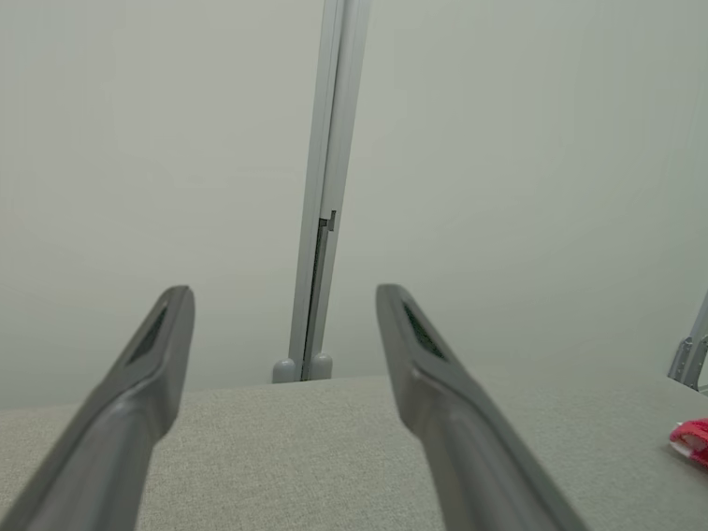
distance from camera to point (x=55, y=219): 21.9 inches.
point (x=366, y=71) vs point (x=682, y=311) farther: Point (x=682, y=311).
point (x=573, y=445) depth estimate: 17.9 inches.
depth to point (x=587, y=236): 37.9 inches.
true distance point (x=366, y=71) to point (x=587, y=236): 22.4 inches.
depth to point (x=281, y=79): 24.6 inches.
